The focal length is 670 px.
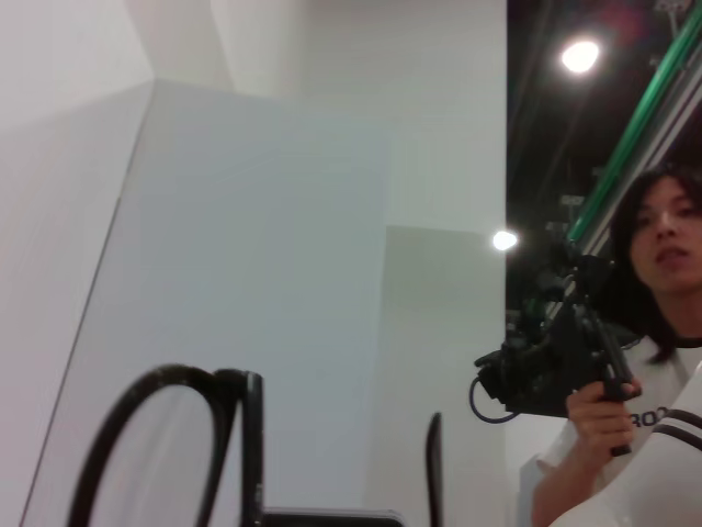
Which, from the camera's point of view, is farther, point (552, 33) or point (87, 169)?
point (552, 33)

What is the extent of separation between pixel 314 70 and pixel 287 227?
170.8 cm

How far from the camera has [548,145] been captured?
4.984m

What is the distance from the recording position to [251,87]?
1871mm

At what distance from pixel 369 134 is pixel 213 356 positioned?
1.479 ft

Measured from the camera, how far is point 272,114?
1.060 metres

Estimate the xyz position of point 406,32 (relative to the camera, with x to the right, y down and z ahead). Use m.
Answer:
(0.250, -0.936, 2.689)

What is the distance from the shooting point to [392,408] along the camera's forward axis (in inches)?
73.08

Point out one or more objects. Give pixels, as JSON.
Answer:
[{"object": "person", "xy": [647, 273]}]

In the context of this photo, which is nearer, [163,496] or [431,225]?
[163,496]

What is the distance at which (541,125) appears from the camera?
4.779 meters

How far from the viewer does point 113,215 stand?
0.917 m

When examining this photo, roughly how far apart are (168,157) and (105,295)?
0.789ft

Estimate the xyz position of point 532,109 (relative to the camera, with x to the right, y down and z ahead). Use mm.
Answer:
(1297, -1080, 4623)

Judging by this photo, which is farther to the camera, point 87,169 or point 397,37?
point 397,37

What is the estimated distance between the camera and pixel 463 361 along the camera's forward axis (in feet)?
6.423

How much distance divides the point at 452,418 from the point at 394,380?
19.0cm

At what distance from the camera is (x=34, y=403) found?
29.13 inches
